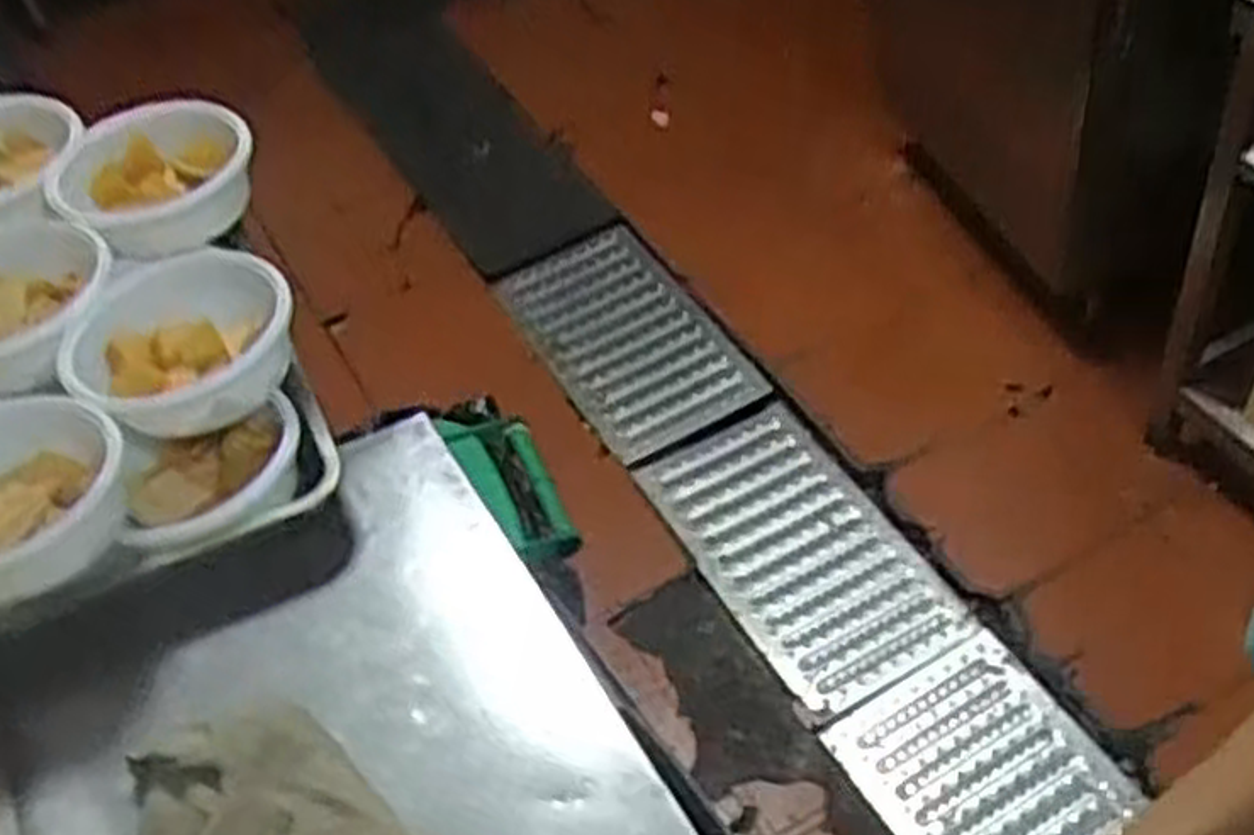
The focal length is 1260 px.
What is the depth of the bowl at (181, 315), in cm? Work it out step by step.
Endpoints: (59, 352), (293, 351)
Physical size ~ 17.8 cm
Size in pixels = sqrt((293 - 59)**2 + (352 - 351)**2) = 234 px
Distance = focal length * physical size / size in pixels = 1260 * 17.8 / 234 = 95.8 cm
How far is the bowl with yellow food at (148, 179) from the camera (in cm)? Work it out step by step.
Endpoints: (45, 182), (251, 182)
Physical size ~ 18.7 cm
Size in pixels = 251 - 45 = 206 px
Distance = focal length * physical size / size in pixels = 1260 * 18.7 / 206 = 114.4 cm
